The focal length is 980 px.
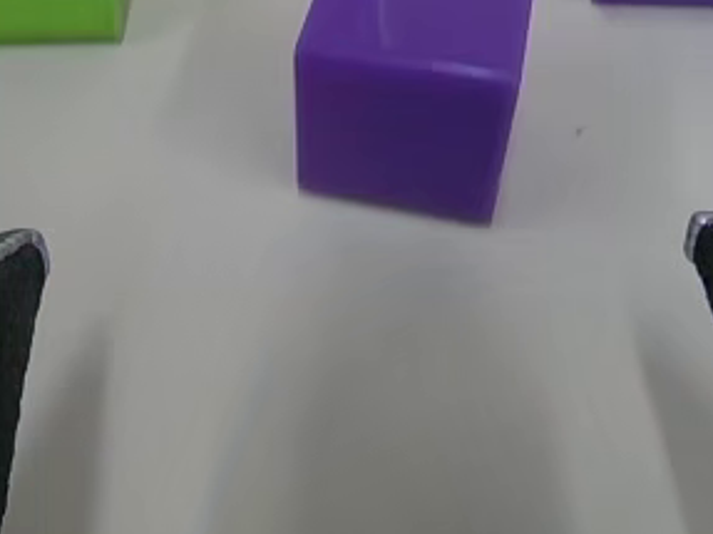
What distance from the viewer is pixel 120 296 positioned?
128mm

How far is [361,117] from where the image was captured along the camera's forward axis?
5.00 inches

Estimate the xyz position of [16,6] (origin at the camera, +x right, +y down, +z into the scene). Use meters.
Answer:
(-0.057, -0.043, 0.155)

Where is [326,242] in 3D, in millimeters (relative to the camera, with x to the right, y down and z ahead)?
(-4, -4, 136)

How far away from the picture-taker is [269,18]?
16.7cm

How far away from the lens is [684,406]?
0.12 metres

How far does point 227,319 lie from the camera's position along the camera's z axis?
12.7 cm

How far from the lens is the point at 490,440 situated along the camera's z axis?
118mm

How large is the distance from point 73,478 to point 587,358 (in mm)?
64

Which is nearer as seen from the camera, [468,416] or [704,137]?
[468,416]

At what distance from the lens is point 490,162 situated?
130 mm

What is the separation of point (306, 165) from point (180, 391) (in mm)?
37

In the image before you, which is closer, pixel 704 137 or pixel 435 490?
pixel 435 490

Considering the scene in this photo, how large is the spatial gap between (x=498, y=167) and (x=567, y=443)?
0.120 feet

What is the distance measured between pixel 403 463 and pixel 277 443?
1.5cm

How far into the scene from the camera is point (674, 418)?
121 millimetres

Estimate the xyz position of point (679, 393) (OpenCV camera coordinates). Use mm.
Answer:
(39, 15, 123)

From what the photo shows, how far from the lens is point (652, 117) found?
0.16 meters

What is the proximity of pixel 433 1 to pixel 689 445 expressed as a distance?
63mm

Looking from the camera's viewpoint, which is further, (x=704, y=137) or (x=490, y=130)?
(x=704, y=137)

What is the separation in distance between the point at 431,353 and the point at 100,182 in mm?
55
